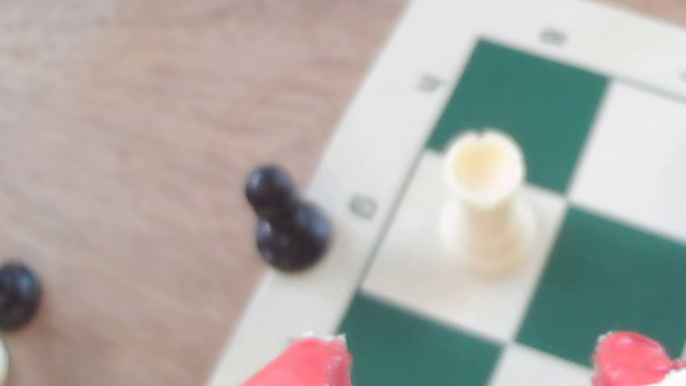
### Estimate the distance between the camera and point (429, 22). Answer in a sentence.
I'd estimate 10.0 inches.

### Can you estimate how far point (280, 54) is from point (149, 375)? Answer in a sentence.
I'd say 3.7 inches.

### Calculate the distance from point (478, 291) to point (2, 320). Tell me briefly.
~4.8 inches

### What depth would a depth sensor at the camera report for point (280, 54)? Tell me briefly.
Around 10.1 inches.

